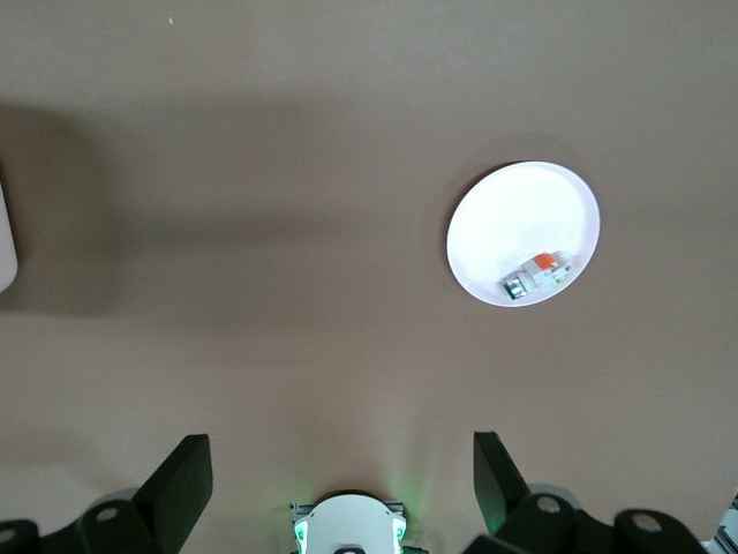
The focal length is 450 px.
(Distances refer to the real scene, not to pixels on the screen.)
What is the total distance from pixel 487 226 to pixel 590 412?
362 mm

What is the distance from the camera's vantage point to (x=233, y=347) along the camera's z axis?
60.7 cm

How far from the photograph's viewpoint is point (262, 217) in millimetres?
532

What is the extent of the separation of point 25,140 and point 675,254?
78.7cm

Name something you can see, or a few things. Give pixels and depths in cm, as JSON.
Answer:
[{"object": "pink plate", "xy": [506, 221], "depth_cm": 54.4}, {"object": "box", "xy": [6, 242], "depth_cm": 50.1}]

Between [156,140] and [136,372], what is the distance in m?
0.323

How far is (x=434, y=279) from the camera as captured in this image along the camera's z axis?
57.6cm

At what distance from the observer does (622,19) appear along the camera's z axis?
0.459 m

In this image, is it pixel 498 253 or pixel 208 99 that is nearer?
pixel 208 99

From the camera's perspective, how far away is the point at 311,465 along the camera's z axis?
70.6 centimetres

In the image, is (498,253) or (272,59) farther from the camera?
(498,253)

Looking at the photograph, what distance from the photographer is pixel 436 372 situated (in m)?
0.638

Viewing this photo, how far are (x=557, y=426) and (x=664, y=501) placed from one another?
11.49 inches

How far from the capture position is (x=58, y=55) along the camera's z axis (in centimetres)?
45.1

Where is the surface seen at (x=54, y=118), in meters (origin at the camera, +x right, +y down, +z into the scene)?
(-0.341, -0.172, 0.475)

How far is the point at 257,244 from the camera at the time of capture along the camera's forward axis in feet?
1.791

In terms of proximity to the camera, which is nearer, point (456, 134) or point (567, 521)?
point (567, 521)

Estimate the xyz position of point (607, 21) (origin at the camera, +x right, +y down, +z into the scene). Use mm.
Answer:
(245, -267, 459)
